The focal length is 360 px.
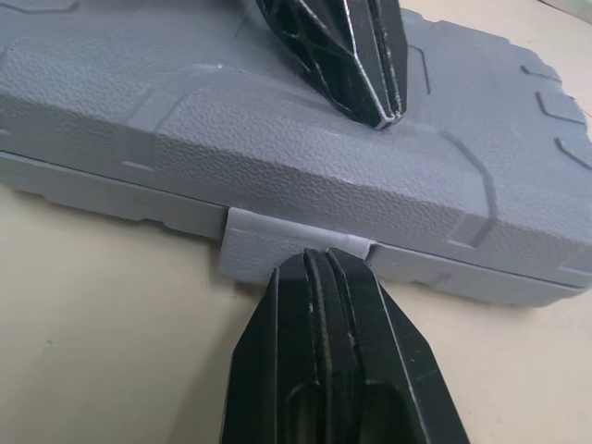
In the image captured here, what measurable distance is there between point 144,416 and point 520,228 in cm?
10.0

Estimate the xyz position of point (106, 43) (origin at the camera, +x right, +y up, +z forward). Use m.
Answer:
(-0.048, 0.046, 0.090)

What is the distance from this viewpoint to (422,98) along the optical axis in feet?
0.355

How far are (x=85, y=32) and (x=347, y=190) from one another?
77 millimetres

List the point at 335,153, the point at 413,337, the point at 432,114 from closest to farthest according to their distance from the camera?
the point at 413,337 → the point at 335,153 → the point at 432,114

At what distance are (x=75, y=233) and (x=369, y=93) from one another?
0.087 meters

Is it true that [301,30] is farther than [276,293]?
Yes

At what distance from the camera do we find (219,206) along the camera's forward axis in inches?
3.69

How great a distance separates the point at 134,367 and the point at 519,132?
132mm

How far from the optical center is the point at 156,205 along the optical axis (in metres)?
0.099

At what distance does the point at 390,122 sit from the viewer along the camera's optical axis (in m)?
0.091

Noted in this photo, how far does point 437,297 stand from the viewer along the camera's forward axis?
106 mm

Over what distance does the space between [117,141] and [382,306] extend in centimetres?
6.8

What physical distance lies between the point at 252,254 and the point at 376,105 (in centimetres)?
4.9

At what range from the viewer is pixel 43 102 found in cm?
7.7

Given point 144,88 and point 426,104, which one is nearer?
point 144,88

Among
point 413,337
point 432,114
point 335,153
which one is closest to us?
point 413,337

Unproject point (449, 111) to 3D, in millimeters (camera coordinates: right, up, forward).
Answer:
(47, 35, 110)

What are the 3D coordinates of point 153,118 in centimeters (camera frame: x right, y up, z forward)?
(-3.2, 2.4, 8.0)

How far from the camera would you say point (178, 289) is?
97 mm

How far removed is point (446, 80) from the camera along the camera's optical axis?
0.123 m

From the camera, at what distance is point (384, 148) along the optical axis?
90mm

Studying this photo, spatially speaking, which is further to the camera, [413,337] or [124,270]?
[124,270]
